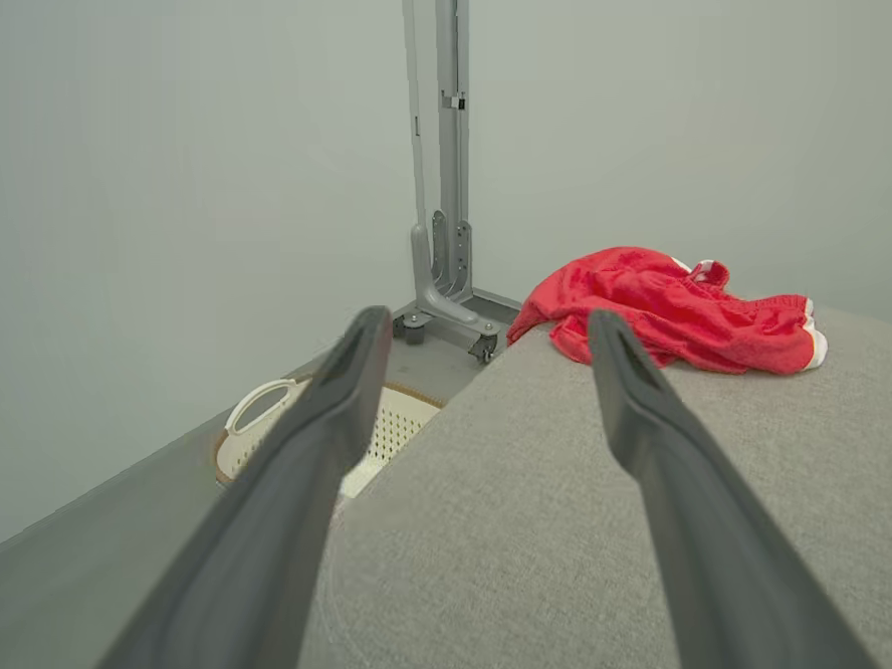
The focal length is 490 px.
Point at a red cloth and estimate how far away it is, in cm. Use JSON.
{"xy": [734, 335], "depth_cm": 35.0}
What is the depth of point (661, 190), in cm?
81.5
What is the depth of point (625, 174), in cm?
83.9
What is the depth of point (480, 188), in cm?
103.0
